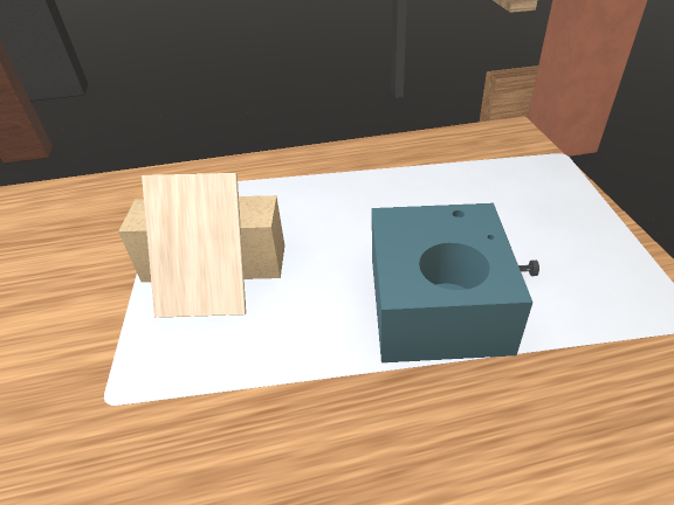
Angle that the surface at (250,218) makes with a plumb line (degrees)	90°
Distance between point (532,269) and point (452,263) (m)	0.085 m
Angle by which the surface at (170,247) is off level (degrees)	54°
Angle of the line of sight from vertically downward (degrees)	49°
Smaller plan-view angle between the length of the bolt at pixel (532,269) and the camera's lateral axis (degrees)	0°
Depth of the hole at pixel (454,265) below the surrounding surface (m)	0.044 m
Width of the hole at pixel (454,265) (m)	0.052 m
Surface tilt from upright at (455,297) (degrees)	90°
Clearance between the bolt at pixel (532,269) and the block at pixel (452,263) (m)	0.015 m
